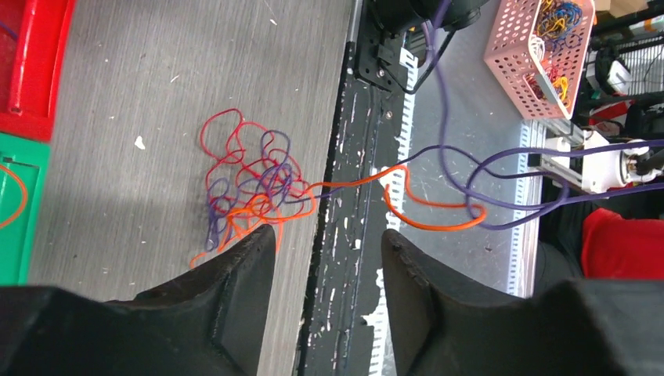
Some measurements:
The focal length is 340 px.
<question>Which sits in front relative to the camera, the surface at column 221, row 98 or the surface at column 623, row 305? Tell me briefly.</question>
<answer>That's the surface at column 623, row 305.</answer>
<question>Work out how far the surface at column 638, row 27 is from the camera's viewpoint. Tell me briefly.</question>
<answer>I'd say 267.7 centimeters.</answer>
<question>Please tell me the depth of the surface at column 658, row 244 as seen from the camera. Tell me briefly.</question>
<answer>It's roughly 84.3 centimeters from the lens.</answer>
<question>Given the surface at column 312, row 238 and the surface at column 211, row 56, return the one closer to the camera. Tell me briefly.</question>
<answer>The surface at column 211, row 56 sits closer.</answer>
